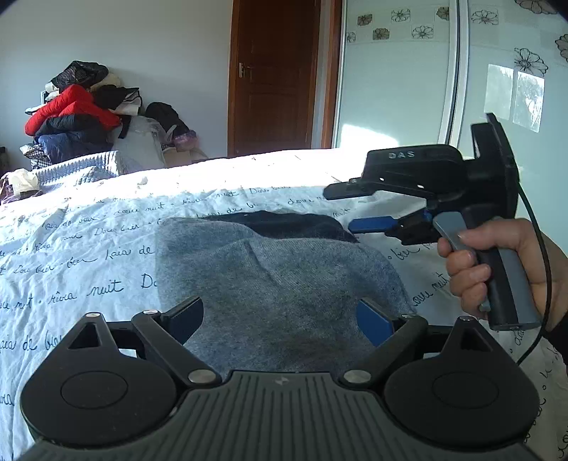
distance from the dark navy garment at pixel (295, 225) to the spot at pixel (172, 291) is roughly 169mm
The grey knit garment at pixel (284, 277) has a depth from the camera of 233mm.
Taking depth into account, the grey knit garment at pixel (284, 277) and the bed cover at pixel (89, 255) are 236mm apart.
The distance between the lens and the dark navy garment at pixel (295, 225) is 326mm.
Out of the brown door at pixel (277, 78) and the bed cover at pixel (89, 255), closest to the camera is the bed cover.
Of the two, the spot at pixel (424, 439) and the spot at pixel (87, 161), the farther is the spot at pixel (87, 161).
The spot at pixel (191, 70) lies at a distance from the brown door at pixel (277, 78) of about 825mm.
